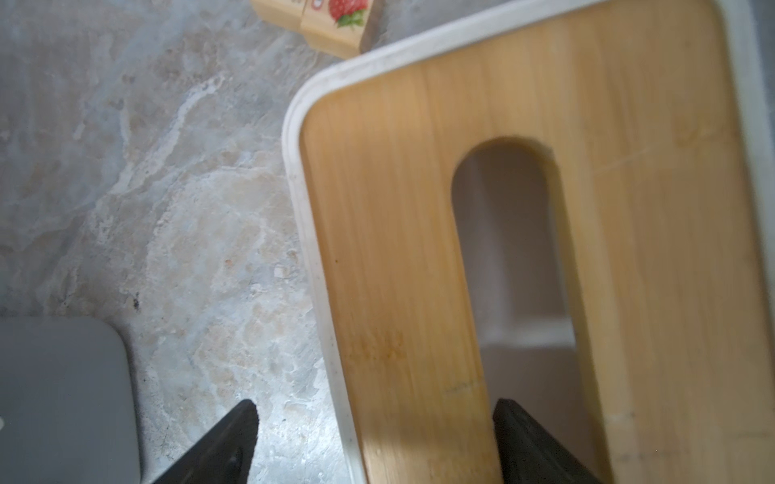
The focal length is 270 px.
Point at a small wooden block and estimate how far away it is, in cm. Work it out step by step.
Pixel: (337, 22)
Endpoints: (301, 29), (376, 29)
Apparent span = 376 - 301 = 75 px
Real span ≈ 3.7 cm
Distance from the camera = focal length × real span / apparent span = 270 × 3.7 / 75 = 13.3 cm
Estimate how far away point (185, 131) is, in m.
0.159
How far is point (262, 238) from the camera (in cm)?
15.6
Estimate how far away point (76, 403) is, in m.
0.138
